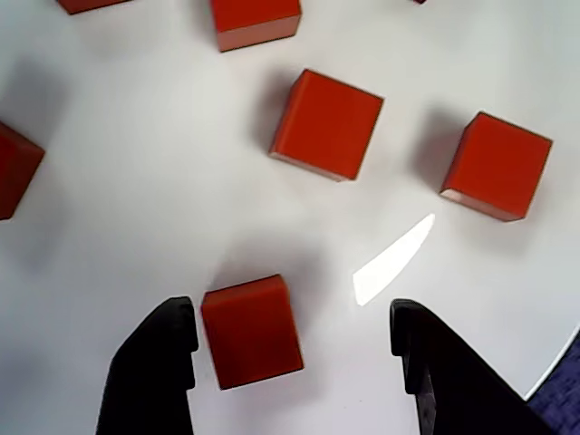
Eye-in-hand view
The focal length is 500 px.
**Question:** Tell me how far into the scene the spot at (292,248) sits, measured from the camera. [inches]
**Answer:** I'd say 5.6 in.

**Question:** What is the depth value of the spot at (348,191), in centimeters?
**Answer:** The spot at (348,191) sits about 14.4 cm away.

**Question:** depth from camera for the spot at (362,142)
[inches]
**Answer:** It's 4.9 in away.

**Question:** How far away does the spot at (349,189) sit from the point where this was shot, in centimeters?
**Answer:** The camera is 14.4 cm from the spot at (349,189).

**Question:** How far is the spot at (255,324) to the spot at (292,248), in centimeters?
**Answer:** Looks like 2.7 cm.

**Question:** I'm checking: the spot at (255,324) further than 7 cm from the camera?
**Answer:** Yes.

